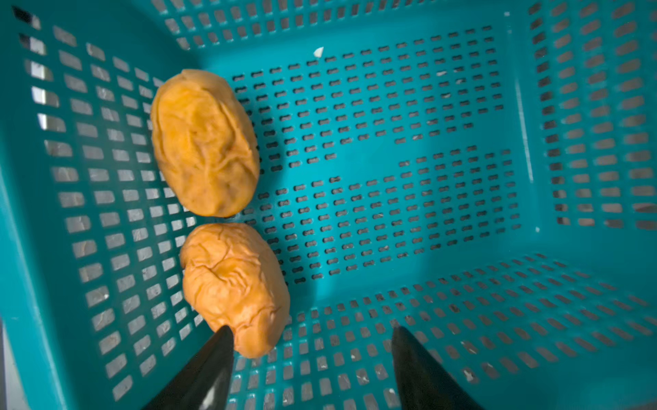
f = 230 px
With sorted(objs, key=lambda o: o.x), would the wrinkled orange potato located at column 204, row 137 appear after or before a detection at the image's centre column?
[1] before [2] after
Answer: 1
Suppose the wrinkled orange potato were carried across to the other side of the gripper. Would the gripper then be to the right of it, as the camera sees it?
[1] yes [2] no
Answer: 2
